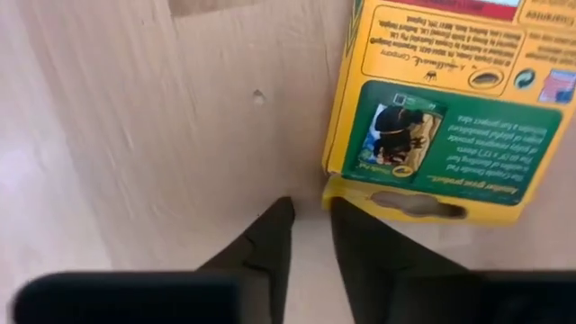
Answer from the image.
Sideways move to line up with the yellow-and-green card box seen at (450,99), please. Should be 36 mm to the right.
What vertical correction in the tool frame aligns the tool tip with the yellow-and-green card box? Jog 43 mm up.
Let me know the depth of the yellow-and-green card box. Its depth is about 83 mm.
